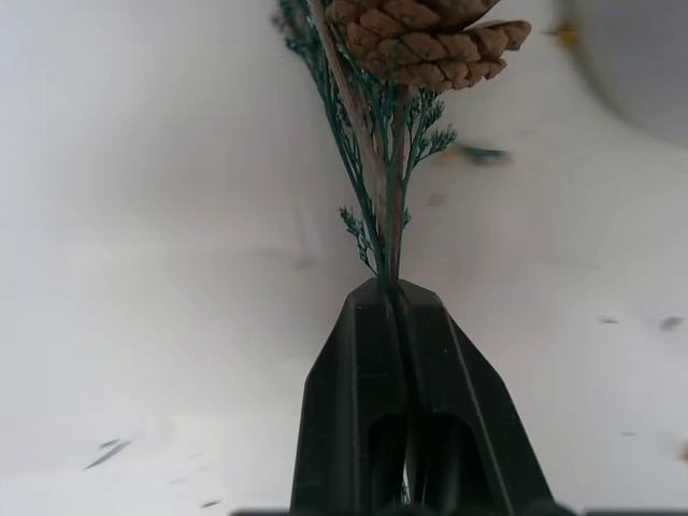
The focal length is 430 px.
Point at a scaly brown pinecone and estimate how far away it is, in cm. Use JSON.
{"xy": [414, 42], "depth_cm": 8.2}
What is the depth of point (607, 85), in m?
0.107
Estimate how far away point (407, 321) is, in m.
0.075
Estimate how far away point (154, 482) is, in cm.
12.0
